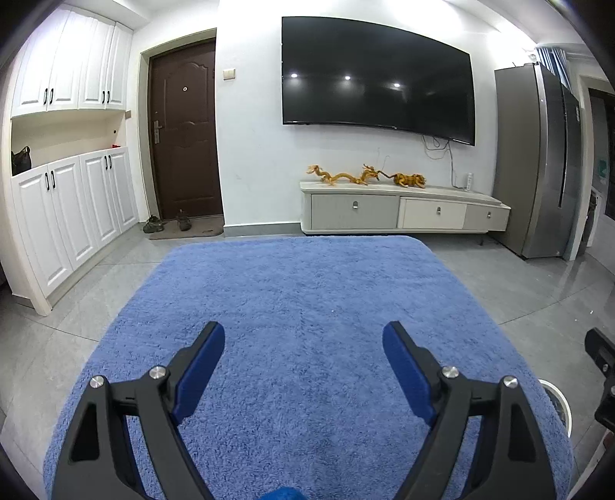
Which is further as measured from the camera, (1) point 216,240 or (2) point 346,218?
(1) point 216,240

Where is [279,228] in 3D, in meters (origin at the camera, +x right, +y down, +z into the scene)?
(-0.181, -0.238, 1.759)

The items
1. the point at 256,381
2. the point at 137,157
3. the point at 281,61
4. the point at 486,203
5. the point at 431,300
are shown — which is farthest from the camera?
the point at 137,157

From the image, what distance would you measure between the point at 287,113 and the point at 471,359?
62.16 inches

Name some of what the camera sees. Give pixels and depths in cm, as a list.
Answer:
- wall-mounted TV [377,77]: 120.4 cm
- brown door [185,131]: 187.6 cm
- rug [308,292]: 35.3 cm
- low TV cabinet [404,212]: 145.7 cm

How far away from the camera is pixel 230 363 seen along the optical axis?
0.235 meters

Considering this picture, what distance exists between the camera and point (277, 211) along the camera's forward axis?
67.31 inches

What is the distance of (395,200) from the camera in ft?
4.655

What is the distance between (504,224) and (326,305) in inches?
84.38

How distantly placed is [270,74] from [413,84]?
1018 mm

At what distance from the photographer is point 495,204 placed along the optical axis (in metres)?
1.447

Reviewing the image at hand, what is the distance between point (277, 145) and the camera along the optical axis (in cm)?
149.1

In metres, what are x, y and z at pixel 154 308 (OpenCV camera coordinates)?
(-0.235, 0.076, 0.314)

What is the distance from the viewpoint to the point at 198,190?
2161 mm

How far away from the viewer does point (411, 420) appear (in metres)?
0.164

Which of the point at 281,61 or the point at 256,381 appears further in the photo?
the point at 281,61

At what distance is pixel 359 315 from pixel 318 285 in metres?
0.089

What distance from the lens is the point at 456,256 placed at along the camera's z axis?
1434mm
